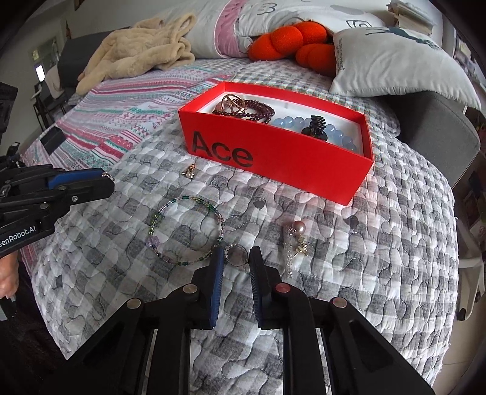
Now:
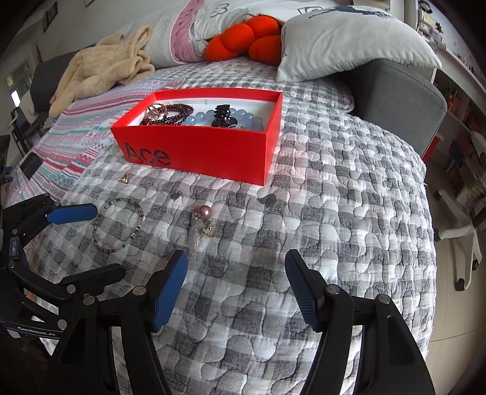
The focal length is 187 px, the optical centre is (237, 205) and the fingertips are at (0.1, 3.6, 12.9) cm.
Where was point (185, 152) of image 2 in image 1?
[273, 157]
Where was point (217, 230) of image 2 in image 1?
[309, 248]
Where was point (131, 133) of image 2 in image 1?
[204, 122]
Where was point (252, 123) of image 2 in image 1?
[343, 142]
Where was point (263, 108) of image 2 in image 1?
[348, 127]
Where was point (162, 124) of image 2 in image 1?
[245, 119]
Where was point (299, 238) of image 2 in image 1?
[378, 261]
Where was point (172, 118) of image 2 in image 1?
[253, 116]
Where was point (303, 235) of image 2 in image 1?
[380, 259]
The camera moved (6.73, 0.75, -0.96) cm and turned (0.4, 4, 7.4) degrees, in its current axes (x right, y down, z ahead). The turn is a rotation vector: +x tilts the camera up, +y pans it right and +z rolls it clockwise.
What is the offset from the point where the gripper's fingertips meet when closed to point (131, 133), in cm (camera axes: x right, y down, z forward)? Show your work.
Match in image 1: (204, 122)
Lens distortion: too large to triangulate
Estimated depth ≈ 16.6 cm
Right of the camera ≈ -11.4 cm
Down from the camera ≈ -7.7 cm
From the fingertips = (right, down, depth) - fingertips = (-11.4, -7.7, 16.6) - (0.1, 3.6, 12.9) = (-11.5, -11.3, 3.7) cm
If I closed now, would that point be between the fingertips? no
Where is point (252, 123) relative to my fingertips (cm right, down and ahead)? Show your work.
Match in image 1: (343, 142)
Lens distortion: too large to triangulate
Estimated depth ≈ 16.4 cm
Right of the camera ≈ 1.4 cm
Down from the camera ≈ -7.7 cm
From the fingertips = (right, down, depth) - fingertips = (1.4, -7.7, 16.4) - (0.1, 3.6, 12.9) = (1.3, -11.3, 3.5) cm
If I closed now, would that point be between the fingertips? no
